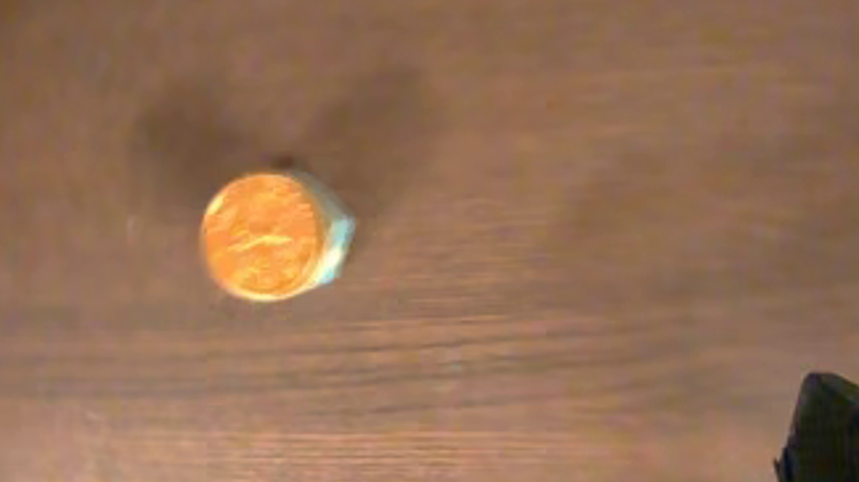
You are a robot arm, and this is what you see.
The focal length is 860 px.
Q1. Compute the distance along the gripper's forward axis from the finger tips to the gold lid. Answer in centimeters. Just the number.
A1. 15.4

Q2. In which direction and by how much should the end effector translate sideways to align with the gold lid in centimeters? Just the number. Positive means right.
A2. -3.6

